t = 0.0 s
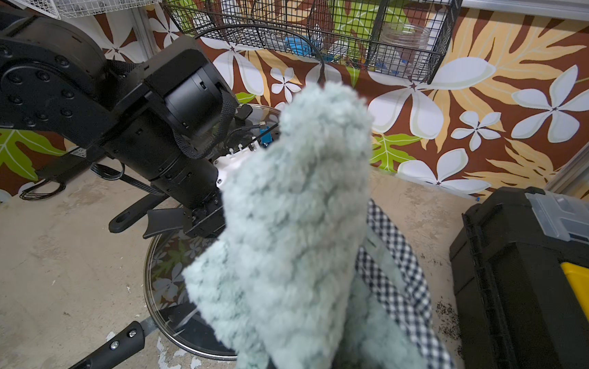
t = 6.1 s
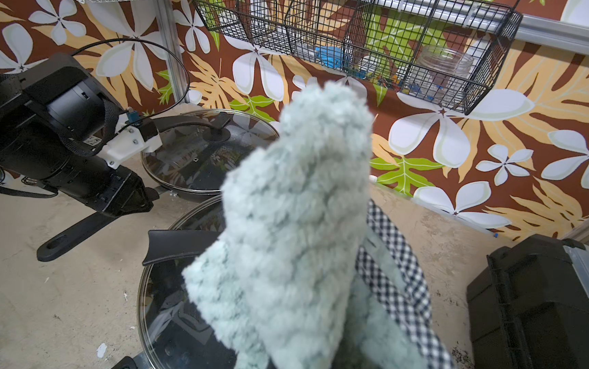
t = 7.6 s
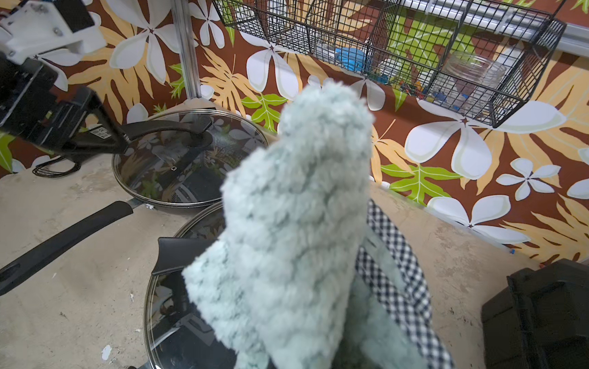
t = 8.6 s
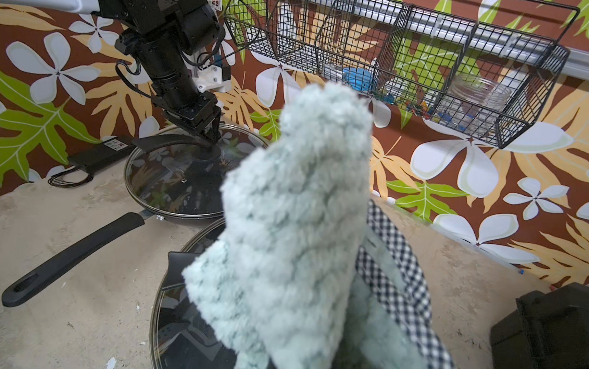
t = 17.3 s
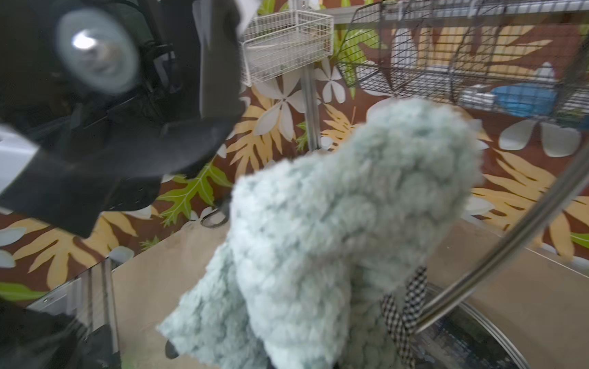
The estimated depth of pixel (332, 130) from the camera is 837mm.
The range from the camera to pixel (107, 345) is 440mm.
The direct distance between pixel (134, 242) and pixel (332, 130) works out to 700mm.
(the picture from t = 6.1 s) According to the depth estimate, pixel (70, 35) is 563mm from the camera.
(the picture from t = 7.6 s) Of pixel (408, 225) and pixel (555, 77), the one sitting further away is pixel (408, 225).
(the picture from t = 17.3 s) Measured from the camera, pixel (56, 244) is 540mm away.
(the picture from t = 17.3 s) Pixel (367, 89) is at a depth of 639mm.
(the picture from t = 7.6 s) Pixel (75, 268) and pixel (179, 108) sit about 540mm from each other.
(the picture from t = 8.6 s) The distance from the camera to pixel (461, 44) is 409mm.
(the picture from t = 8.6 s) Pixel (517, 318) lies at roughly 364mm from the camera.
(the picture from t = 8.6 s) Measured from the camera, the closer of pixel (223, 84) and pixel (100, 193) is pixel (223, 84).
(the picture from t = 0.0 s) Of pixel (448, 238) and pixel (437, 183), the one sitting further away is pixel (437, 183).
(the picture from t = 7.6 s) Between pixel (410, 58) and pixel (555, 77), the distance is 239mm.
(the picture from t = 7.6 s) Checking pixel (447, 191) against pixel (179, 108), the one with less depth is pixel (447, 191).
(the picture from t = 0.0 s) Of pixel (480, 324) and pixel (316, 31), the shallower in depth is pixel (480, 324).
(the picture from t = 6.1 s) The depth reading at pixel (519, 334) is 293mm.
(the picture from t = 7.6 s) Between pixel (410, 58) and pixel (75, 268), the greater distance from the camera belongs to pixel (410, 58).
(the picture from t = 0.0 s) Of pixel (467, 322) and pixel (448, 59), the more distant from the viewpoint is pixel (448, 59).
